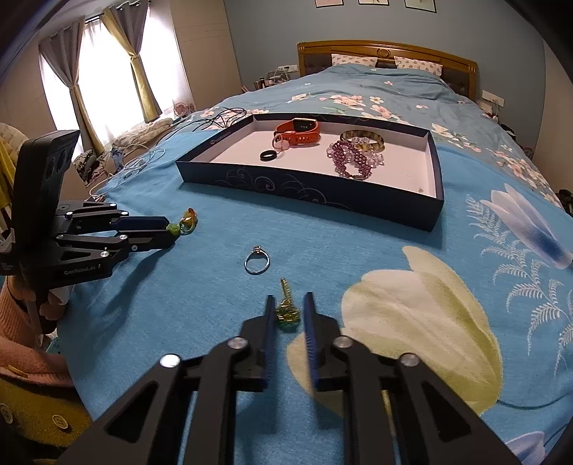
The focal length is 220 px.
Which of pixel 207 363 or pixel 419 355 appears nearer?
pixel 207 363

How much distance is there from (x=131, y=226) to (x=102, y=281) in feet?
0.223

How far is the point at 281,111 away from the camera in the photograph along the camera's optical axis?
584 mm

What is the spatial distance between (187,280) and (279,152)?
0.661 ft

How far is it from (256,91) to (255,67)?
1517 mm

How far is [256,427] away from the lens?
8.4 centimetres

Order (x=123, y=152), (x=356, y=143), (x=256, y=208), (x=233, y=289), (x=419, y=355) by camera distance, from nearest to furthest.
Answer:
(x=419, y=355)
(x=233, y=289)
(x=256, y=208)
(x=356, y=143)
(x=123, y=152)

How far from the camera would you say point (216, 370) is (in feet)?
0.201

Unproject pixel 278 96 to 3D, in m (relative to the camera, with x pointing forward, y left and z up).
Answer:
(0.938, 0.050, 0.778)

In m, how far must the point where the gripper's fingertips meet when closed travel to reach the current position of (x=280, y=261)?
0.037

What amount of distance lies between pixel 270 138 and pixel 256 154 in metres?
0.059

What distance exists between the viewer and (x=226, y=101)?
107.2cm

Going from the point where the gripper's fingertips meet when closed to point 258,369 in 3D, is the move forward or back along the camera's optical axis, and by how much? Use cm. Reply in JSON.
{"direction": "back", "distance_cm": 6.2}

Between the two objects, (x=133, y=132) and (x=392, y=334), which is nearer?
(x=392, y=334)

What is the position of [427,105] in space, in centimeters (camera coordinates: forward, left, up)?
(77.3, -71.4, 72.8)

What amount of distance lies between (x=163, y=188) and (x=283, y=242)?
0.704ft

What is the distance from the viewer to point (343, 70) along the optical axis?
1359mm

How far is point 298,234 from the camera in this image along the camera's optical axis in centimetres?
16.9

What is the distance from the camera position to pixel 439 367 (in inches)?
3.36

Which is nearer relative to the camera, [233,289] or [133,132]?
[233,289]

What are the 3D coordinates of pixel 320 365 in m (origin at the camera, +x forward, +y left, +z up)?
(0.070, -0.012, -0.042)

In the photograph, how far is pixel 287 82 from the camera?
4.307 ft

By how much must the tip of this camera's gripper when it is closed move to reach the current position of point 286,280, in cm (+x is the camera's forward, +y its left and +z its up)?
(1.3, 0.2, 1.5)

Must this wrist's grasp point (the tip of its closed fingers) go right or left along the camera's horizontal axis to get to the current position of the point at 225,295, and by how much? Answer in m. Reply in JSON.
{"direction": "left", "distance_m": 0.043}

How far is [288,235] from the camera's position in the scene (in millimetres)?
170

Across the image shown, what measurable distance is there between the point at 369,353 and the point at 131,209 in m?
0.314

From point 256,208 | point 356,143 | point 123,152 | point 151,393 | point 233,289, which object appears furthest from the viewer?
point 123,152
